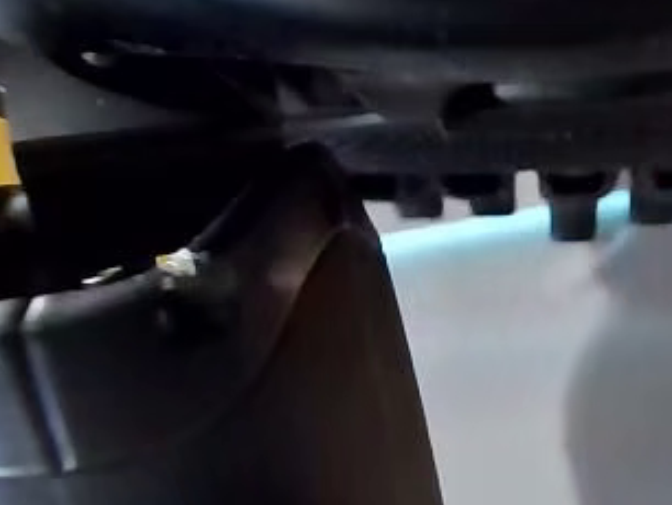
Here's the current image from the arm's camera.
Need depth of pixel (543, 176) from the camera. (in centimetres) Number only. 8.9
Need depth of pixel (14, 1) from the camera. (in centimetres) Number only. 6.9
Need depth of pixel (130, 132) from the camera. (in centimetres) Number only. 7.3
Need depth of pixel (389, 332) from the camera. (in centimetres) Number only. 7.7
